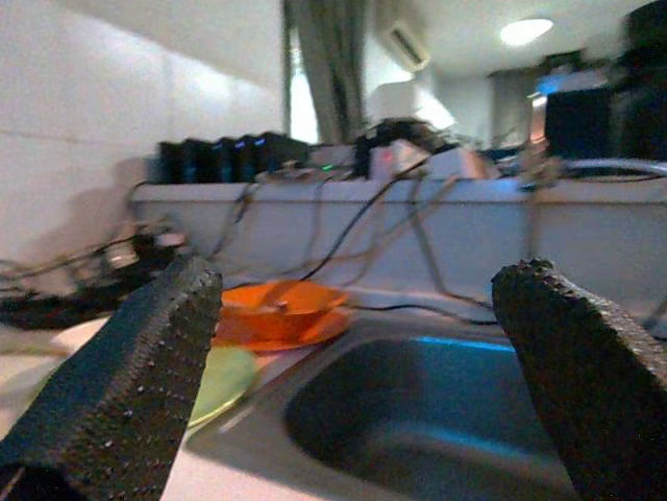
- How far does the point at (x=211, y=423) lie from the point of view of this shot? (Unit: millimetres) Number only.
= 377
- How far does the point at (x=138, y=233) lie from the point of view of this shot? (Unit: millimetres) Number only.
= 886
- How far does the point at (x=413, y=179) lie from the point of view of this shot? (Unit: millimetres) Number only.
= 660
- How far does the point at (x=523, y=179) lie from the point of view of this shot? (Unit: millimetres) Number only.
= 408
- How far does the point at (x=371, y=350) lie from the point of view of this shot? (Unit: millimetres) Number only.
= 593
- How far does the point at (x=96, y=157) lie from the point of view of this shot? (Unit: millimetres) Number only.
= 896
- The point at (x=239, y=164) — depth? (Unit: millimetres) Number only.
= 898
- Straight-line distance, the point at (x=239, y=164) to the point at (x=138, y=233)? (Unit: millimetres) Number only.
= 258
